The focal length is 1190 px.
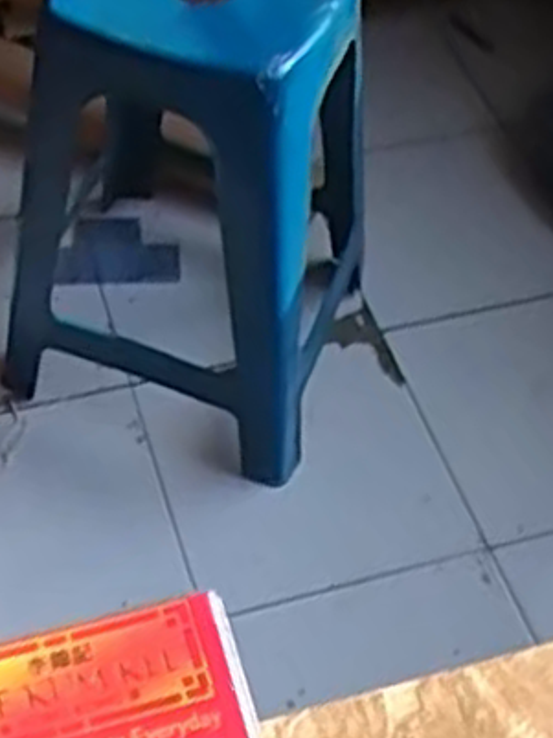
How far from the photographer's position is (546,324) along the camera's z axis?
5.245 feet

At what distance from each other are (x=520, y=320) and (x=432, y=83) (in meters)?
0.425

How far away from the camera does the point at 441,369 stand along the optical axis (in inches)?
60.84

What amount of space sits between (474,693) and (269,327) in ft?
2.847

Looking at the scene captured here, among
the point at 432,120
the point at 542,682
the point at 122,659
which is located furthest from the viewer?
the point at 432,120

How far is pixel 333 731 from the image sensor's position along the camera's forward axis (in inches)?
17.01

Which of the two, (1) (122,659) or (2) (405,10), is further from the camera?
(2) (405,10)

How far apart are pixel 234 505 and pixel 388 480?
7.20 inches

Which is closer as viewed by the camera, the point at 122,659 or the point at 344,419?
the point at 122,659

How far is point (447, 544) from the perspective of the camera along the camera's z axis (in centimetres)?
135.7

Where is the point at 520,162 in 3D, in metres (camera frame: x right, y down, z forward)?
(0.364, -0.309, 1.802)

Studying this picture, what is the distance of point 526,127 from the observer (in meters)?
1.852

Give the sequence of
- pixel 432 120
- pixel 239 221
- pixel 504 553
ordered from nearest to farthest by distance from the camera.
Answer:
pixel 239 221 → pixel 504 553 → pixel 432 120

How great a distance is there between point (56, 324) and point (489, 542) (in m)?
0.559

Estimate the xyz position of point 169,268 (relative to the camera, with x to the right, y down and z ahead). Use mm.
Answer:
(-150, -141, 1671)

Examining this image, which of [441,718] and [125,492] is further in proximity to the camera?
[125,492]

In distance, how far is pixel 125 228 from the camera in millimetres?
1660

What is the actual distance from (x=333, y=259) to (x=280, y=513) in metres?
0.378

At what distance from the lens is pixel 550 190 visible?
1.776 metres

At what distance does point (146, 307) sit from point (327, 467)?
0.395m

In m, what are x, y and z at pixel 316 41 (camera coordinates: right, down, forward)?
(0.037, -0.304, 1.105)

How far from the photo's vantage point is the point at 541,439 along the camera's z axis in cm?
148.7

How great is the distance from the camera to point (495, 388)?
5.040 ft
